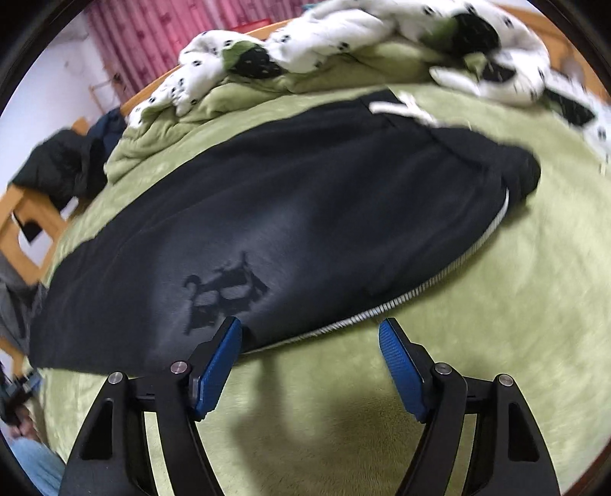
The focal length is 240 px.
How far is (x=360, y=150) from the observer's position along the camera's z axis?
17.2 cm

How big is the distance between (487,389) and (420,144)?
0.18m

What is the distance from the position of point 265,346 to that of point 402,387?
80 millimetres

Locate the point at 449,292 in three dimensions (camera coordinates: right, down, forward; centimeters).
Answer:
(8.4, 2.0, 12.5)

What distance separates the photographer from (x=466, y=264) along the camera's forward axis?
130 mm

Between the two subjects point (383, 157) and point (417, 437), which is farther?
point (383, 157)

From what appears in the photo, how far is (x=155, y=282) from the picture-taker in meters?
0.17

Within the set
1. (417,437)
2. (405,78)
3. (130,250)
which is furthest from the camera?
(405,78)

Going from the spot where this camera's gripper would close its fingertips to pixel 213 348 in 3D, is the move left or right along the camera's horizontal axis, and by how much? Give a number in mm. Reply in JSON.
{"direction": "left", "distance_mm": 40}

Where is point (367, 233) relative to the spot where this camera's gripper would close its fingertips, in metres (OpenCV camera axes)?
(0.033, -0.052, 0.008)

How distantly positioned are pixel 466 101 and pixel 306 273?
424mm

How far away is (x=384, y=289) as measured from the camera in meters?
0.12

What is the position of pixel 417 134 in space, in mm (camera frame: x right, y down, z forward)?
(95, -111, 171)

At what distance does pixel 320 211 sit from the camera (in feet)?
0.50

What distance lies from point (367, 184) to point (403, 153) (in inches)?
1.84

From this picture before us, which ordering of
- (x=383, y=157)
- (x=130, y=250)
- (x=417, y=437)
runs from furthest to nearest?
1. (x=130, y=250)
2. (x=383, y=157)
3. (x=417, y=437)

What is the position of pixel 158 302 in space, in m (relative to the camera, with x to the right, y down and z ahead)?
(-0.123, 0.034, 0.160)

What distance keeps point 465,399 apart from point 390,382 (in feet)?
0.20

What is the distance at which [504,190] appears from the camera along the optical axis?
113mm

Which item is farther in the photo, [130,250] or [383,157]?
[130,250]

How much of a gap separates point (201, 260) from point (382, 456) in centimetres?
17.3

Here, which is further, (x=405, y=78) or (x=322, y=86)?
(x=322, y=86)

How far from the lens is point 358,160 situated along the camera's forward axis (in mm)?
167

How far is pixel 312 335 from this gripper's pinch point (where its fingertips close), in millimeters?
6

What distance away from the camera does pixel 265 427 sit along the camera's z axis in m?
0.11

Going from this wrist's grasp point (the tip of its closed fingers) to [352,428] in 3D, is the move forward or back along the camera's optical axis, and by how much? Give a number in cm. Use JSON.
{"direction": "back", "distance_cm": 2.9}

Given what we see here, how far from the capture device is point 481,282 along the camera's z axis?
0.12m
